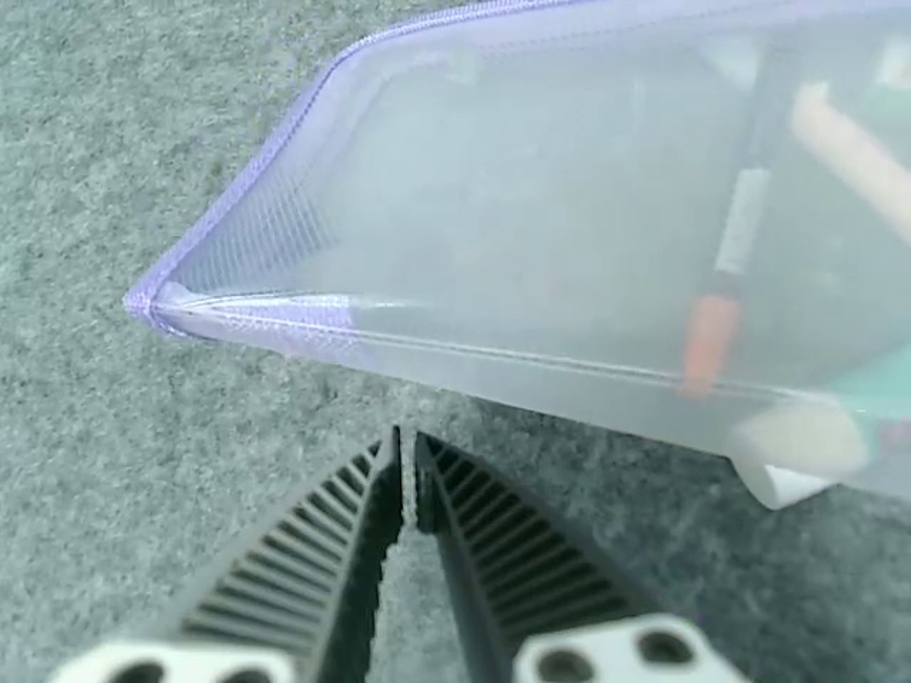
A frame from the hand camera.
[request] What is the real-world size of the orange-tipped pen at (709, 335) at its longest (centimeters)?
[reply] 2.6 centimeters.
